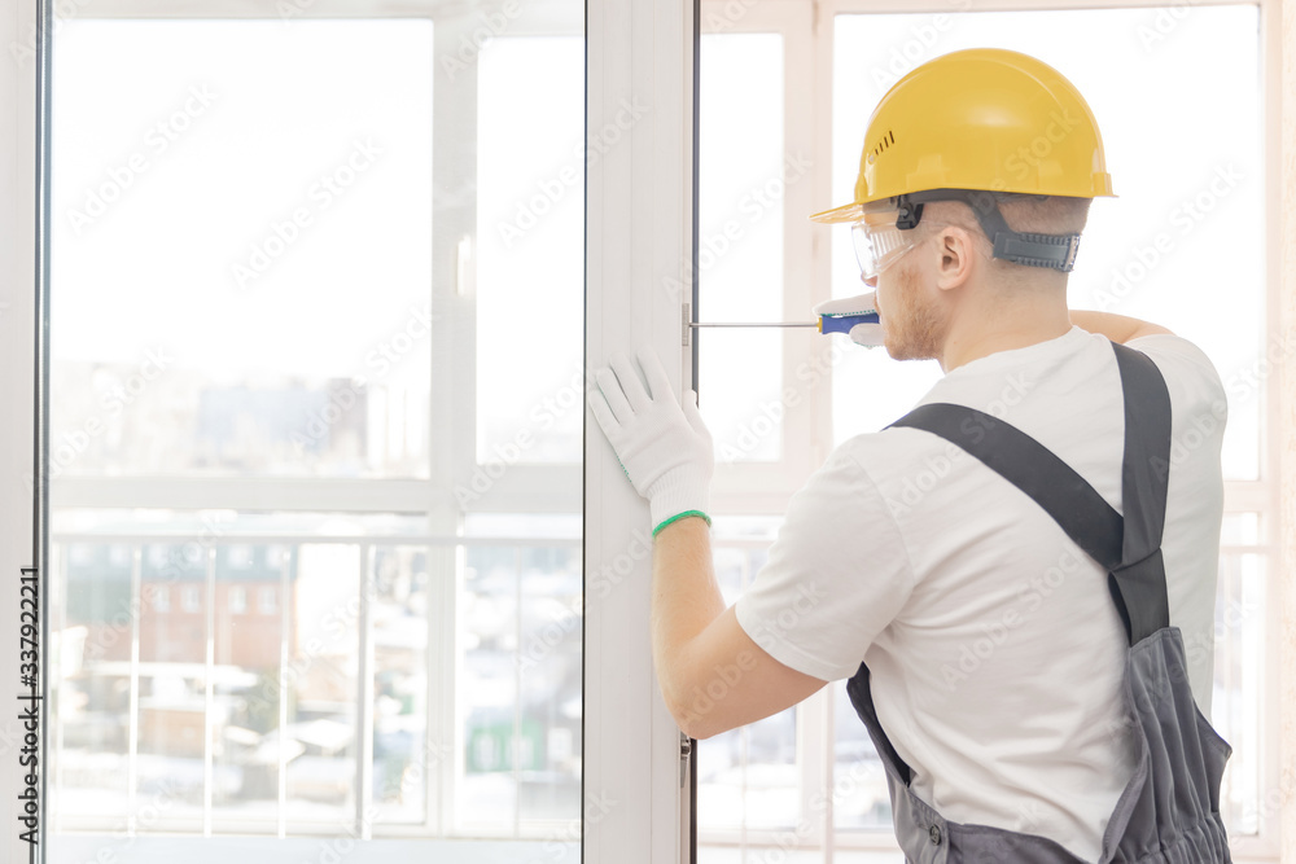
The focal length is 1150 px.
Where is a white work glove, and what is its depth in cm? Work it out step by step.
Location: (656, 438)
Edges: (614, 355), (708, 523)
Apparent span = sqrt((708 - 614)^2 + (523 - 355)^2) = 193 px
Actual span: about 19.2 cm
Distance = focal length * actual span / apparent span = 1150 * 19.2 / 193 = 114.4 cm
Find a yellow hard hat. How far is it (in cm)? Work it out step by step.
Location: (979, 134)
Edges: (865, 144), (1095, 123)
Apparent span = sqrt((1095 - 865)^2 + (144 - 123)^2) = 231 px
Actual span: about 22.0 cm
Distance = focal length * actual span / apparent span = 1150 * 22.0 / 231 = 109.5 cm
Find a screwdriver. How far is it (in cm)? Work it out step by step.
Location: (821, 323)
Edges: (688, 325), (876, 320)
Apparent span = sqrt((876 - 688)^2 + (325 - 320)^2) = 188 px
Actual span: about 21.0 cm
Distance = focal length * actual span / apparent span = 1150 * 21.0 / 188 = 128.5 cm
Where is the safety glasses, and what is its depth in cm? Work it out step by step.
Location: (880, 242)
Edges: (859, 271), (897, 214)
Apparent span = sqrt((897 - 859)^2 + (271 - 214)^2) = 69 px
Actual span: about 6.9 cm
Distance = focal length * actual span / apparent span = 1150 * 6.9 / 69 = 115.0 cm
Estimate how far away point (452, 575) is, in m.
1.170
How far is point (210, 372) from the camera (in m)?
1.163
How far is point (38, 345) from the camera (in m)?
1.168
